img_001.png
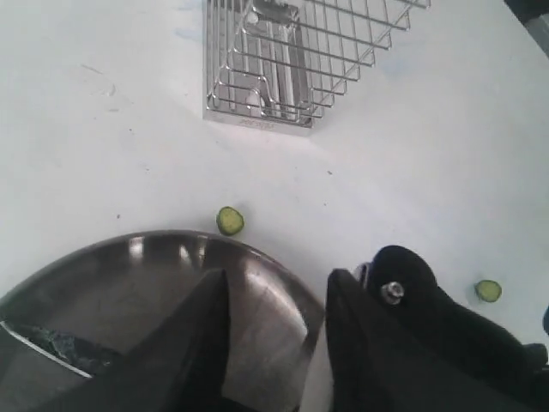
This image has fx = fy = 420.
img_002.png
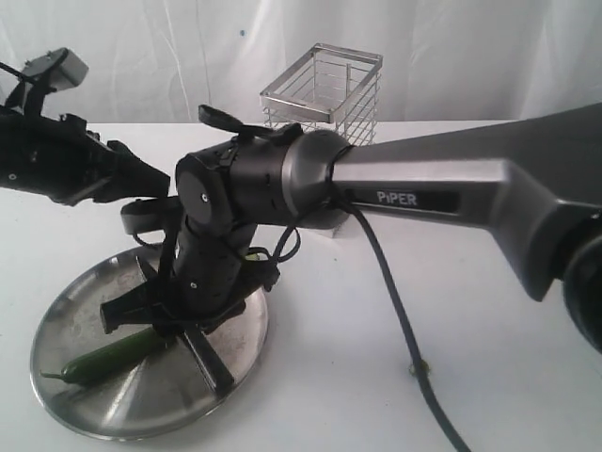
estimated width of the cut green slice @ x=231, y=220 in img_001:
21 mm
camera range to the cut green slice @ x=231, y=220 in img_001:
315 mm
